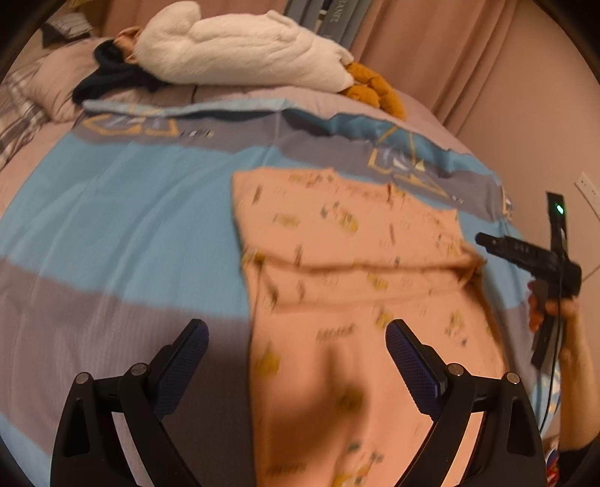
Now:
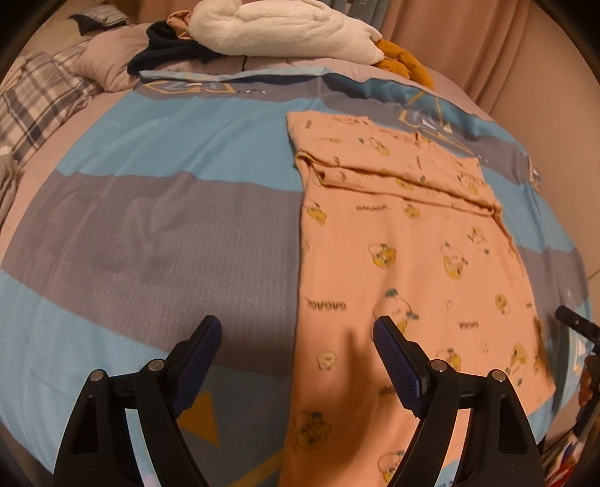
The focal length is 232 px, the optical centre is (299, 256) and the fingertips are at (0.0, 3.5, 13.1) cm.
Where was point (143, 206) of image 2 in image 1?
[69, 339]
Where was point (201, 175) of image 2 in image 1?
[125, 294]
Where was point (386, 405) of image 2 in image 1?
out of view
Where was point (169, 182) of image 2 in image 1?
[91, 306]
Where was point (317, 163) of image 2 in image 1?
[269, 265]
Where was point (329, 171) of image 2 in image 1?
[284, 286]
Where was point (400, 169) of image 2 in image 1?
[371, 254]
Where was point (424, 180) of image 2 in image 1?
[398, 263]
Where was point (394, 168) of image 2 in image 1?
[364, 253]
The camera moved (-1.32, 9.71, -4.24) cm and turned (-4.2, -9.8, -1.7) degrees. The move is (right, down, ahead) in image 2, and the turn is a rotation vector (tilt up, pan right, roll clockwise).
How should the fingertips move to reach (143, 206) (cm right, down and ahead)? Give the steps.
Match in image 1: (69, 339)
Lens distortion: too large to triangulate
Estimated depth ≈ 18.1 cm
Right of the camera ≈ -14.9 cm
Down from the camera ≈ -4.8 cm
From the fingertips = (right, down, depth) - fingertips = (-14.9, -4.8, 18.1) - (0.0, 3.5, 13.1) = (-14.9, -8.3, 5.0) cm
Between the fingers? no
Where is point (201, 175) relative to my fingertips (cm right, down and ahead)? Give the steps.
Match in image 1: (125, 294)
Lens distortion: too large to triangulate
Estimated depth ≈ 21.3 cm
Right of the camera ≈ -10.1 cm
Down from the camera ≈ -8.4 cm
From the fingertips = (right, down, depth) - fingertips = (-10.1, -8.4, 21.3) - (0.0, 3.5, 13.1) = (-10.1, -11.9, 8.2) cm
Between the fingers? no
